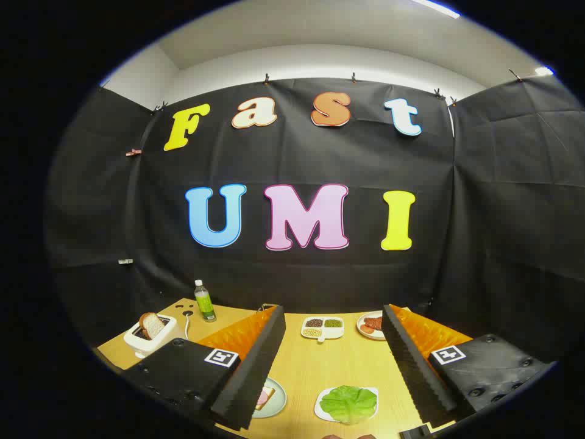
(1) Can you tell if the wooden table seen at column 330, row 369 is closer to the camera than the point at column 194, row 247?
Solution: Yes.
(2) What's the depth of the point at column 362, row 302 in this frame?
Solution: Close to 81.9 centimeters.
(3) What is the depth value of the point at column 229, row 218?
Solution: 90.4 centimeters or so.
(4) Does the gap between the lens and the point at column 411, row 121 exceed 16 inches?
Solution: Yes.
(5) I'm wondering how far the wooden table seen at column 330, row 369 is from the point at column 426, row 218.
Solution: Around 82.0 centimeters, point to point.
